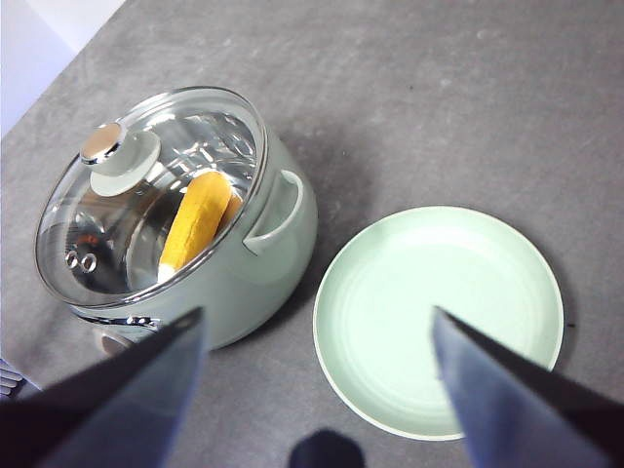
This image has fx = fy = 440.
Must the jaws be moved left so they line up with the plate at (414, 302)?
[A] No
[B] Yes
[A]
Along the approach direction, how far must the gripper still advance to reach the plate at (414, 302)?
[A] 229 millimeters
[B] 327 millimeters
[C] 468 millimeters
[A]
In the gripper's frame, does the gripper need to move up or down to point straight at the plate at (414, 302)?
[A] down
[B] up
[A]
